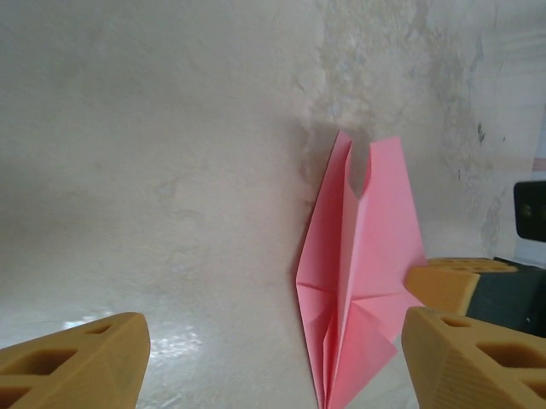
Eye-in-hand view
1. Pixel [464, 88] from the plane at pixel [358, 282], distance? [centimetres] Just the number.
25.3
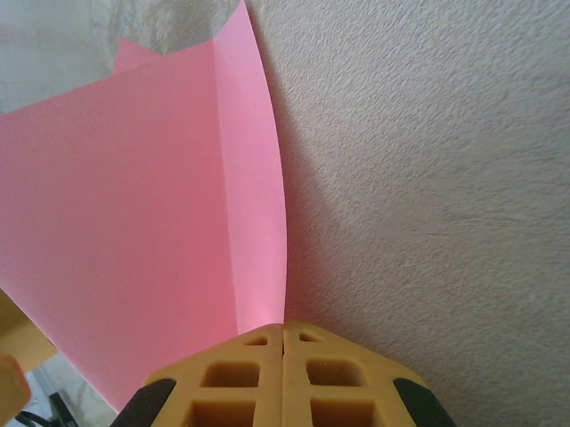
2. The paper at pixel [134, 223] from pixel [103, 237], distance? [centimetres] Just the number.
1.0
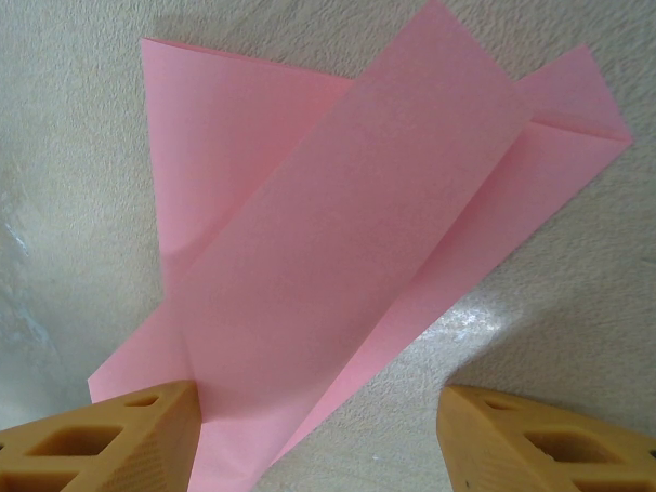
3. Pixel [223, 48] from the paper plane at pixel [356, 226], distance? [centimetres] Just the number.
4.1
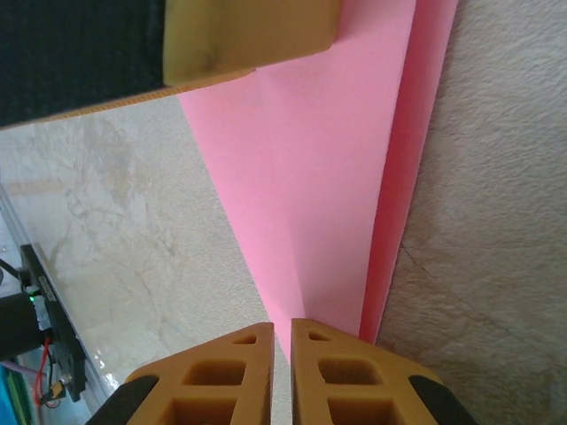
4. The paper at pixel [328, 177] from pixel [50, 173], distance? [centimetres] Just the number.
29.9
